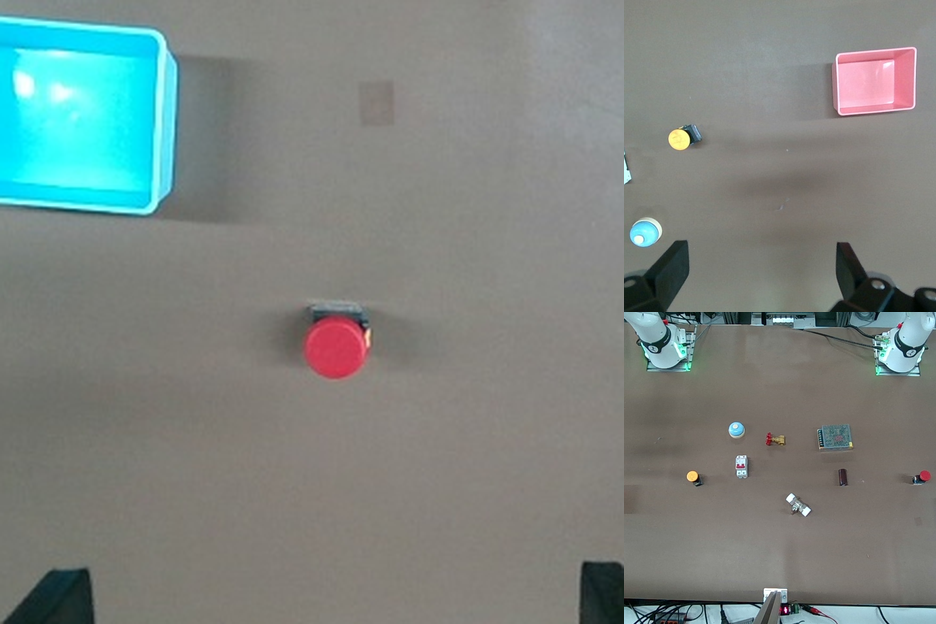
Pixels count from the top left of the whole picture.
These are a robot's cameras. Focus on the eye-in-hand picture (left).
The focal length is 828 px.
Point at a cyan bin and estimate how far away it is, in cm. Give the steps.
Pixel: (41, 111)
Edge pixels: (34, 205), (49, 22)
Span in pixels = √((49 - 34)² + (205 - 22)²) = 184 px
Actual span ≈ 11.6 cm
Distance from the camera = focal length · actual span / span in pixels = 828 · 11.6 / 184 = 52.2 cm
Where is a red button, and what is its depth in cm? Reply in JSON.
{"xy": [335, 343], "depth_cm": 51.9}
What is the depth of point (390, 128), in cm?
56.8
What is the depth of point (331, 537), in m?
0.61
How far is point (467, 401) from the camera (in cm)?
59.9
